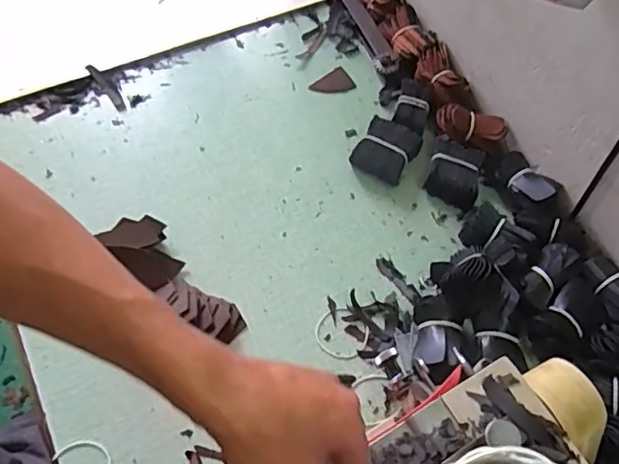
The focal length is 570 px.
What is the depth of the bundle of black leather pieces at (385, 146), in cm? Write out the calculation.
Edge pixels: (404, 126), (372, 177)
Physical size: about 6.9 cm
Size in the image = sqrt((404 - 372)^2 + (177 - 126)^2) = 60 px
Depth = focal length * physical size / size in the image = 570 * 6.9 / 60 = 65.5 cm
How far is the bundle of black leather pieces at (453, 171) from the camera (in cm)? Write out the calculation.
Edge pixels: (468, 147), (447, 205)
Physical size: about 6.9 cm
Size in the image = sqrt((468 - 447)^2 + (205 - 147)^2) = 62 px
Depth = focal length * physical size / size in the image = 570 * 6.9 / 62 = 63.4 cm
